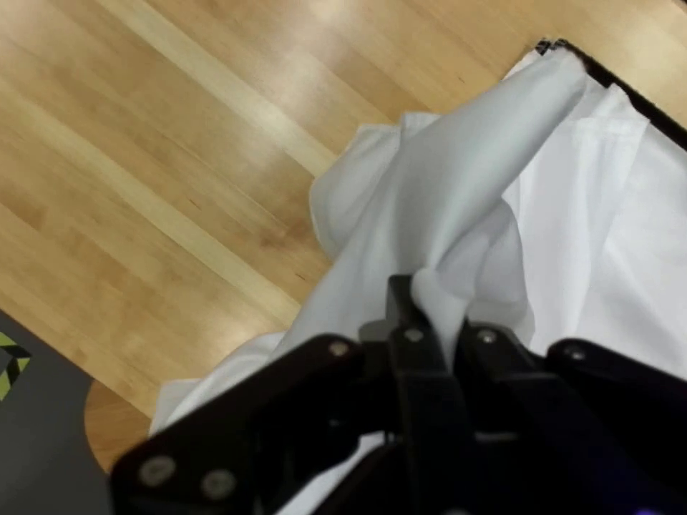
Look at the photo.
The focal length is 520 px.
Tell me which of the cloth at pixel x=464, y=164 and the surface at x=290, y=457 is more distant from the lens. Return JSON.
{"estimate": "cloth at pixel x=464, y=164"}
What is the distance between the camera and the surface at x=25, y=160? Use centimeters. Return JSON.
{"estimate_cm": 47.8}
From where this photo was taken, how far away is the surface at x=351, y=133? Use centimeters. Return JSON.
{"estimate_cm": 45.8}
